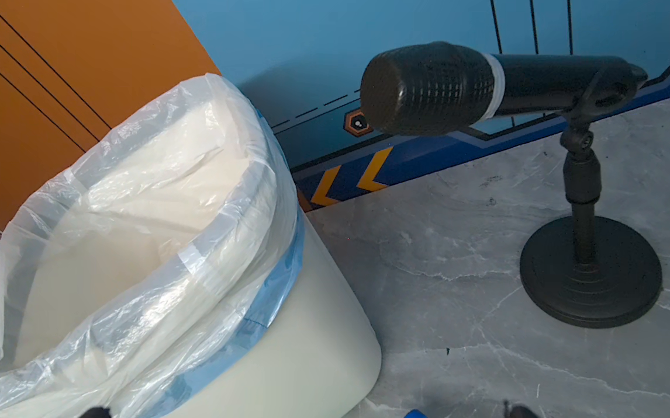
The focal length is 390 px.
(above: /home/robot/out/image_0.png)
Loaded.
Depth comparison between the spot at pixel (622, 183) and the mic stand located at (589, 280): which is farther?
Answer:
spot at pixel (622, 183)
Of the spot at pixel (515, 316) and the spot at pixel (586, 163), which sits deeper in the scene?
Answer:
spot at pixel (515, 316)
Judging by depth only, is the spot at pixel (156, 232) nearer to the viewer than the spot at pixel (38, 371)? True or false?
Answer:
False.
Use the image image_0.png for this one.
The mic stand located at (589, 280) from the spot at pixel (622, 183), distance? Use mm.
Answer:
134
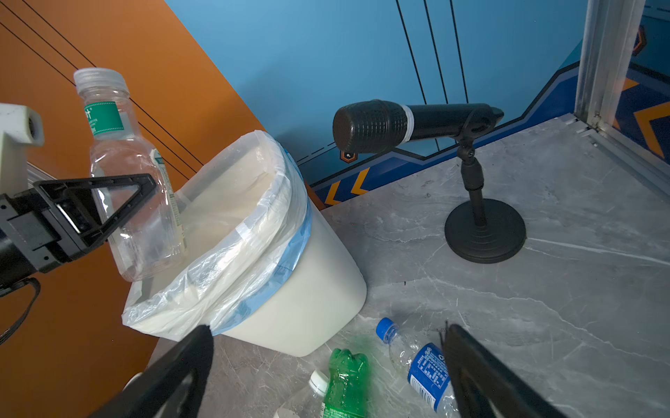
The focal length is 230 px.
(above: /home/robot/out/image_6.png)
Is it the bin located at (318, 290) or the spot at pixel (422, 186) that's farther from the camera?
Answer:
spot at pixel (422, 186)
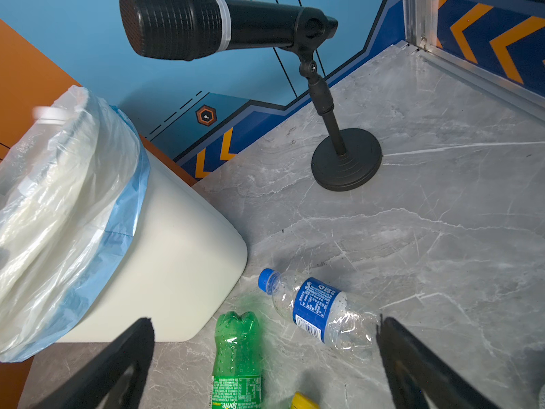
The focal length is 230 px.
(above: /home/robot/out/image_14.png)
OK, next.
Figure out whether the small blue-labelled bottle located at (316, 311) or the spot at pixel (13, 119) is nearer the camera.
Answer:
small blue-labelled bottle located at (316, 311)
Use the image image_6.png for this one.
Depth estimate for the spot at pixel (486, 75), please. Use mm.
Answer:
434
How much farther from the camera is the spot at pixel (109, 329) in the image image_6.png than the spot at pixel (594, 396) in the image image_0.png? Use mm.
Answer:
315
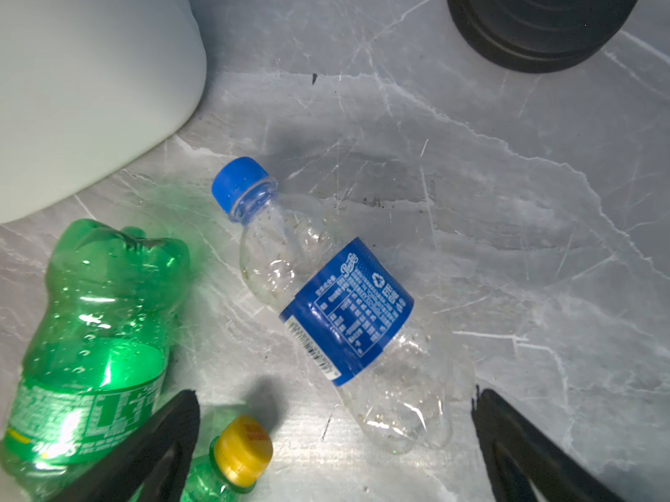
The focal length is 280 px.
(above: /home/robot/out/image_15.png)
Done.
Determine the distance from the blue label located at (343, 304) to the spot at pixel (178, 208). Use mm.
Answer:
135
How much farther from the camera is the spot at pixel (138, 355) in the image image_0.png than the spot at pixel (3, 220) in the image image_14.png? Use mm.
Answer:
66
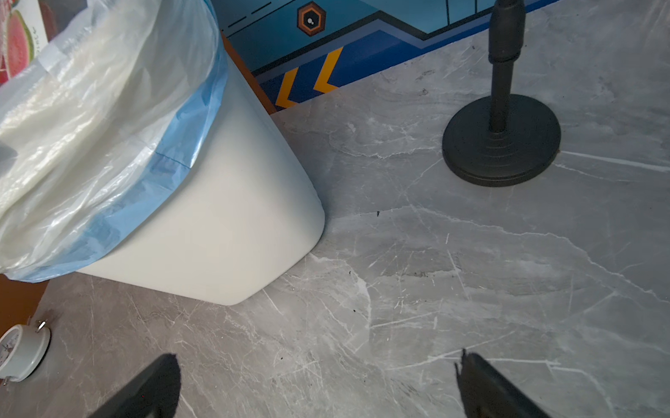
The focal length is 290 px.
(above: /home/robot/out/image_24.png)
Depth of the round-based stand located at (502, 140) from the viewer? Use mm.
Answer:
318
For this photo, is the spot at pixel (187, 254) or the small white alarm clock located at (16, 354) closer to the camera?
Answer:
spot at pixel (187, 254)
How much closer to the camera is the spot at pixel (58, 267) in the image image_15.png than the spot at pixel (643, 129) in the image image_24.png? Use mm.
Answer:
161
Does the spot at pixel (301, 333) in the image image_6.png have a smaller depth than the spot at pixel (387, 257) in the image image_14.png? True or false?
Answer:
False.
